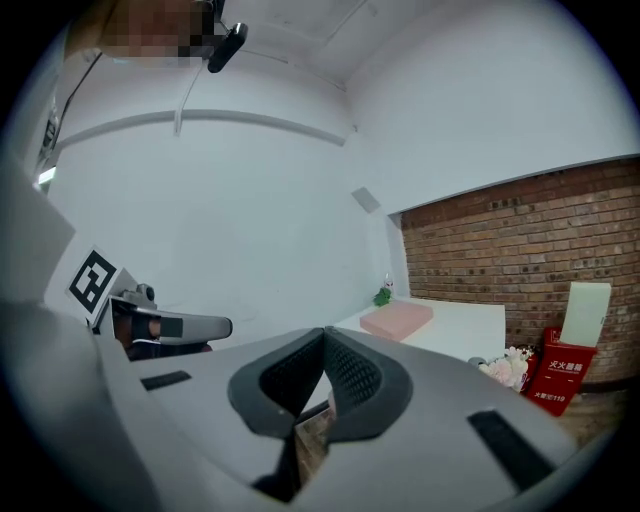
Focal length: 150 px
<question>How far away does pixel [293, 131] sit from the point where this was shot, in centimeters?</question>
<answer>95.1 centimeters</answer>
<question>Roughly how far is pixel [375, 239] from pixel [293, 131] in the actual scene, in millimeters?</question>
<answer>1083 millimeters</answer>
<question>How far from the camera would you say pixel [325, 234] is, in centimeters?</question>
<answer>100.3 centimeters</answer>
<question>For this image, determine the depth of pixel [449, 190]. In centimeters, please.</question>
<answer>73.9 centimeters</answer>
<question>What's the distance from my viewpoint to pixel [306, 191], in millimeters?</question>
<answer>959 millimeters</answer>
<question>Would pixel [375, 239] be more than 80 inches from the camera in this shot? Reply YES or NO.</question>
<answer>NO</answer>
